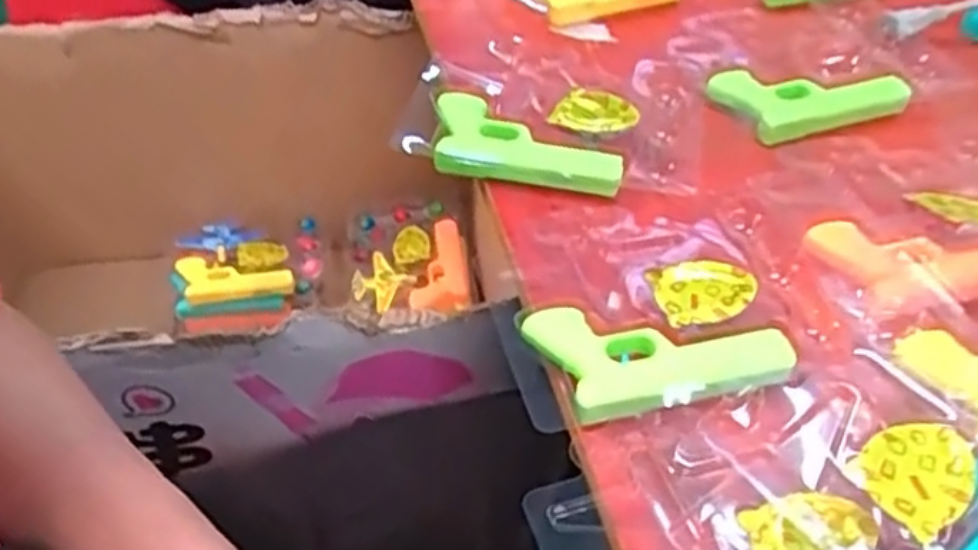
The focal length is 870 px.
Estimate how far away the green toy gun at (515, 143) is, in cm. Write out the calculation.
Edges: (435, 140), (624, 167)
Real span ≈ 11.2 cm
Span in pixels = sqrt((624 - 435)^2 + (167 - 140)^2) = 191 px
Depth = focal length * real span / span in pixels = 870 * 11.2 / 191 = 51.0 cm
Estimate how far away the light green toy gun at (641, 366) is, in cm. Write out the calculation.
Edges: (520, 331), (797, 359)
Real span ≈ 13.2 cm
Span in pixels = sqrt((797 - 520)^2 + (359 - 331)^2) = 278 px
Depth = focal length * real span / span in pixels = 870 * 13.2 / 278 = 41.3 cm
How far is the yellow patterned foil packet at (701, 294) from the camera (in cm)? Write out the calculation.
Edges: (653, 297), (758, 283)
Real span ≈ 5.3 cm
Span in pixels = sqrt((758 - 653)^2 + (297 - 283)^2) = 106 px
Depth = focal length * real span / span in pixels = 870 * 5.3 / 106 = 43.5 cm
